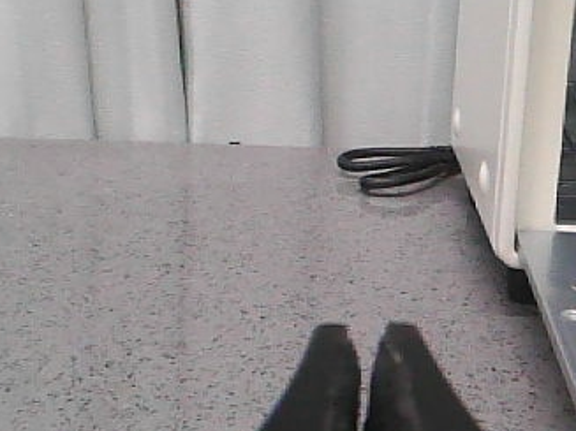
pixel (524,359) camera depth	36.7 cm
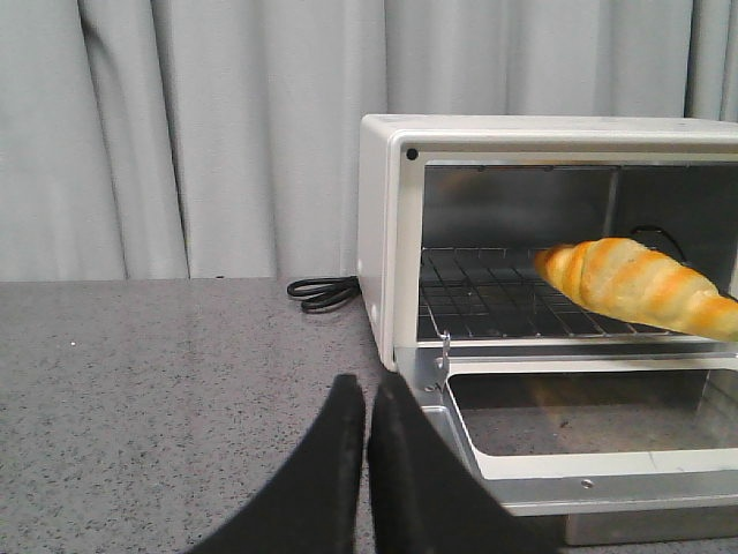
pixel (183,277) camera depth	69.5 cm
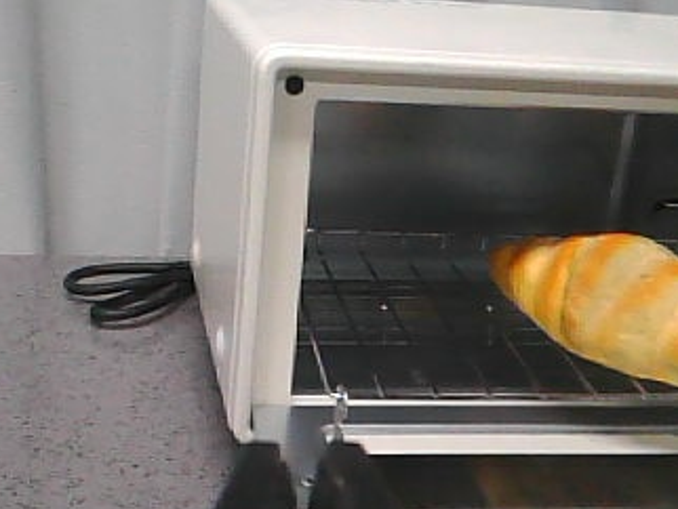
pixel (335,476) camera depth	10.2 cm
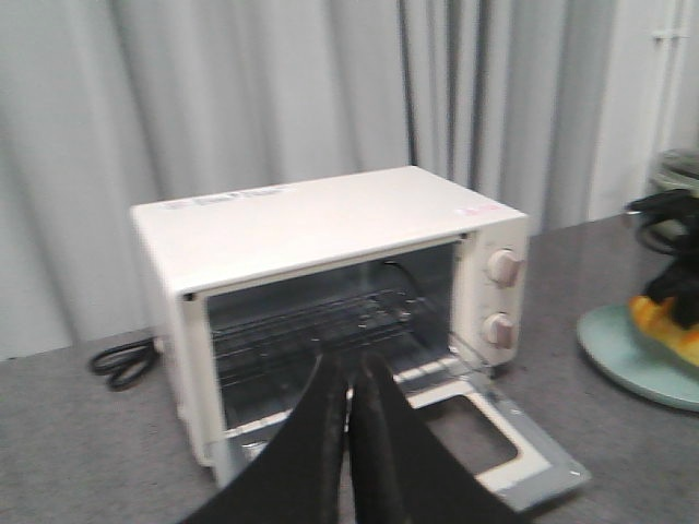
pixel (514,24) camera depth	84.1 cm
